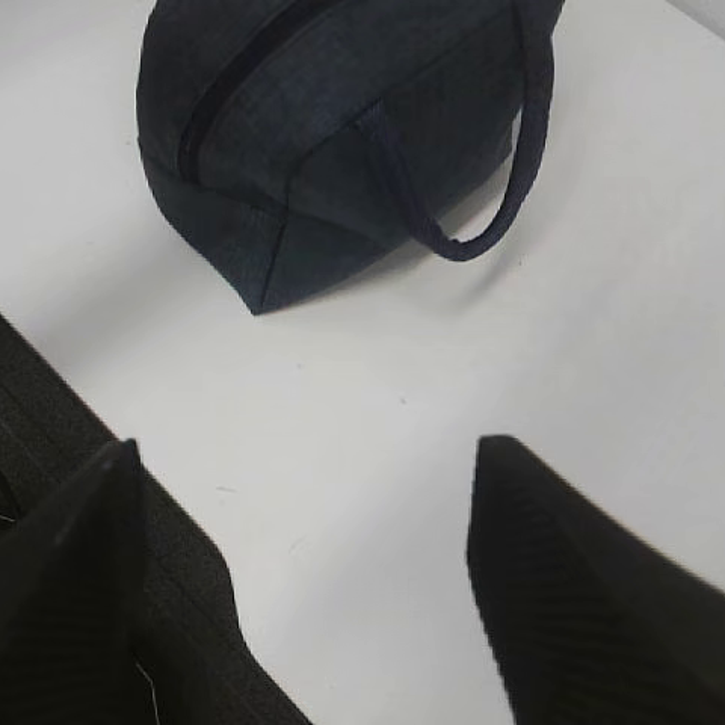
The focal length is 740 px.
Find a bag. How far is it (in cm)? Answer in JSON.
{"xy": [328, 123], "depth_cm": 33.1}
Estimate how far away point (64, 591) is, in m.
0.083
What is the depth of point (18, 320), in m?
0.463
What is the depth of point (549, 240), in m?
0.525
